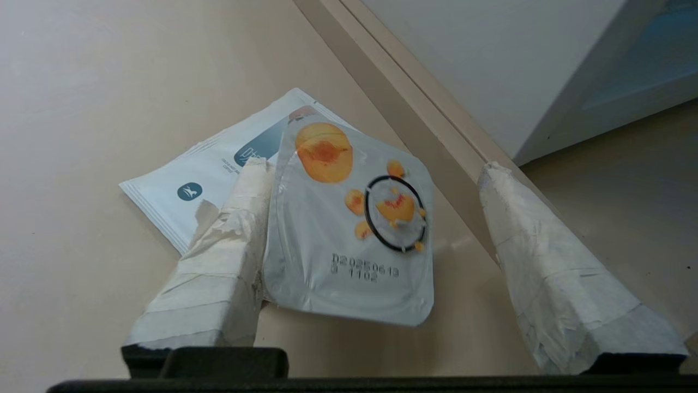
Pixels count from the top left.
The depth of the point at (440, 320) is 17 centimeters.
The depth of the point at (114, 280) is 16 centimeters.
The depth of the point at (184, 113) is 23 centimeters.
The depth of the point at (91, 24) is 28 centimeters.
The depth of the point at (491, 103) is 19 centimeters.
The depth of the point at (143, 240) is 18 centimeters.
